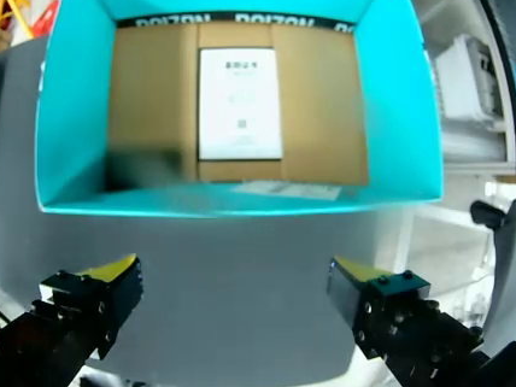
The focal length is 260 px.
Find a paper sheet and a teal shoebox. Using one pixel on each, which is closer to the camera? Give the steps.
Paper sheet: at (239, 103), depth ≈ 34.5 cm
Teal shoebox: at (74, 103), depth ≈ 24.9 cm
Depths: 24.9 < 34.5
Closer to the camera: teal shoebox
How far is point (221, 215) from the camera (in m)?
0.195
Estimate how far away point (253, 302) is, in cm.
34.9
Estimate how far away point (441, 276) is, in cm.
35.1
